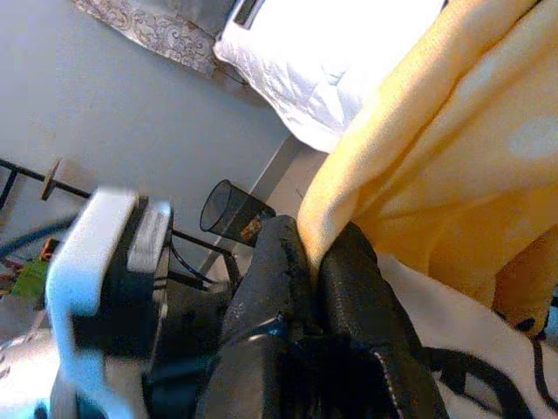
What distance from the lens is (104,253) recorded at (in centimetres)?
9.4

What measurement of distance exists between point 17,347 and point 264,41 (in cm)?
72.4

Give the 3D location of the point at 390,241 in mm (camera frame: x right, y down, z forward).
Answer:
(32, 10, 100)

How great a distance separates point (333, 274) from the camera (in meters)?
0.07

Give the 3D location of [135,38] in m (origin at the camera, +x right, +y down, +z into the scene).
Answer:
(-0.427, -0.499, 1.038)

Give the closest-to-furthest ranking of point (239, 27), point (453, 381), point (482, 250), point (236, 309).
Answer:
1. point (236, 309)
2. point (453, 381)
3. point (482, 250)
4. point (239, 27)

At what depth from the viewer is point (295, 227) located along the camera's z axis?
0.08m

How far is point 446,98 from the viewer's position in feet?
0.23

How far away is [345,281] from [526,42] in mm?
57

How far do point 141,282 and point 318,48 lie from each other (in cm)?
49.1

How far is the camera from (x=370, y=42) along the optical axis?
1.284 feet

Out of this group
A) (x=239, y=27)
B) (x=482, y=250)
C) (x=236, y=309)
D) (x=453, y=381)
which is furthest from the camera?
(x=239, y=27)

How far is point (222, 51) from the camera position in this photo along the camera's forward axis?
97.7 cm

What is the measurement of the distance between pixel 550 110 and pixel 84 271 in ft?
0.38

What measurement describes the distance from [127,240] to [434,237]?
0.291 ft

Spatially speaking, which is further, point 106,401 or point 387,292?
point 106,401

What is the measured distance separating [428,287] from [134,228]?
0.279 feet

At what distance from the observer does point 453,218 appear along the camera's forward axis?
0.325ft

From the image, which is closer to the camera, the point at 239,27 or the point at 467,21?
the point at 467,21

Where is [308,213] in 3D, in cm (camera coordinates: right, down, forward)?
(0.6, 0.1, 7.5)

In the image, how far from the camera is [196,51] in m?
1.01

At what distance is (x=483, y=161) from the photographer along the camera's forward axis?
0.267 ft
